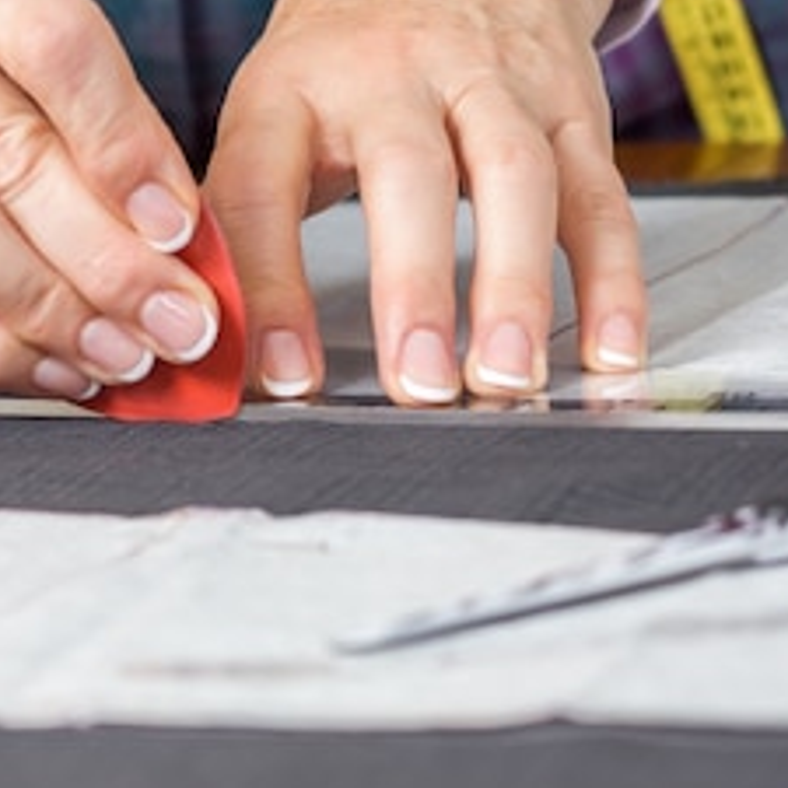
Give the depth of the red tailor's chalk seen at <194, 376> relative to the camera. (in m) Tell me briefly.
Roughly 0.923 m from the viewpoint.
